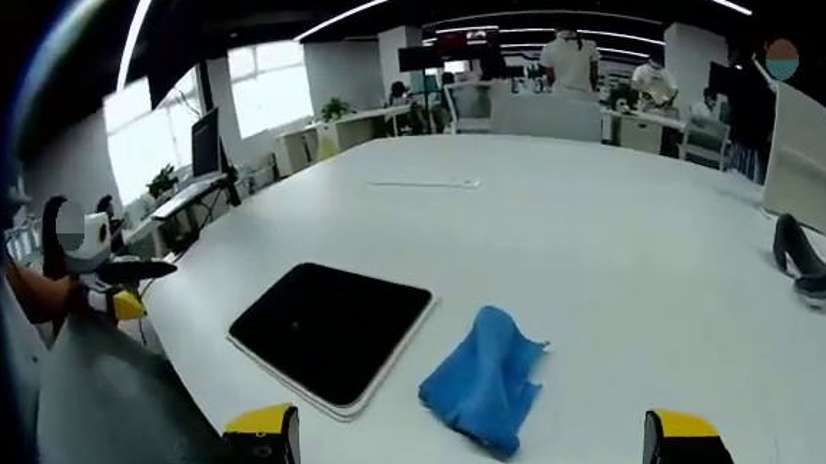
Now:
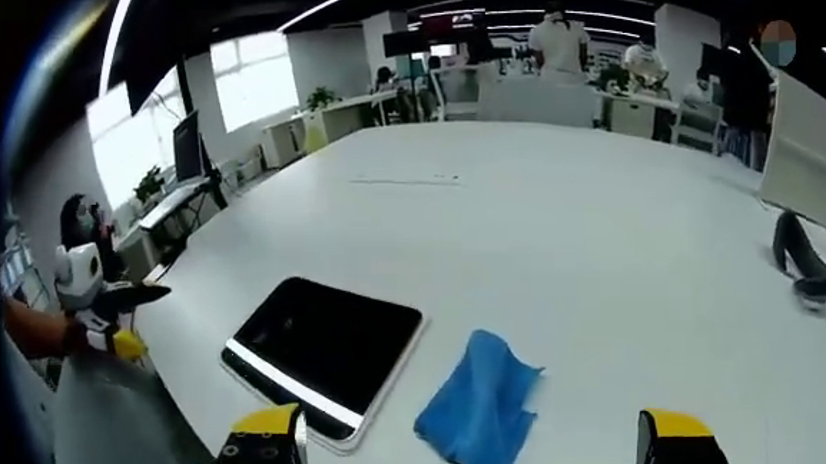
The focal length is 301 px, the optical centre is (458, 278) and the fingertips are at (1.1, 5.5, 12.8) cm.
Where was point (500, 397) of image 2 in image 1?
[505, 368]
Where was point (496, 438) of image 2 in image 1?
[501, 407]
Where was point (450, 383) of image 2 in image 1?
[456, 353]
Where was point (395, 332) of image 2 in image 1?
[404, 311]
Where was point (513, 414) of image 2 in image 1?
[518, 384]
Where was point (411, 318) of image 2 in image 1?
[421, 298]
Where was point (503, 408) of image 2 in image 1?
[508, 379]
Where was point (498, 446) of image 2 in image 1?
[503, 413]
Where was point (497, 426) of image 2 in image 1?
[502, 395]
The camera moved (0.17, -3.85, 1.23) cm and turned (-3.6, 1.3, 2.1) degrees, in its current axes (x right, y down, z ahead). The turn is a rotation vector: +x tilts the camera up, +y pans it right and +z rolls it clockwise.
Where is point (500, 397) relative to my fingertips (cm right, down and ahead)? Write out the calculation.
Match in image 1: (505, 368)
Lens distortion: too large to triangulate
Depth ≈ 21.6 cm
Right of the camera ≈ 3.2 cm
Down from the camera ≈ 9.1 cm
Offset = (right, down, depth) − fingertips = (3.2, 9.1, 21.6) − (1.1, 5.5, 12.8) = (2.1, 3.6, 8.8) cm
If I closed now, would that point be between the fingertips? no
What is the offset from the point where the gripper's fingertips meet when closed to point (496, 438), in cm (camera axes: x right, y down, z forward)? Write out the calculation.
Match in image 1: (501, 407)
Lens distortion: too large to triangulate
Depth ≈ 18.4 cm
Right of the camera ≈ 2.6 cm
Down from the camera ≈ 11.0 cm
Offset = (right, down, depth) − fingertips = (2.6, 11.0, 18.4) − (1.1, 5.5, 12.8) = (1.5, 5.5, 5.6) cm
If I closed now, would that point be between the fingertips? no
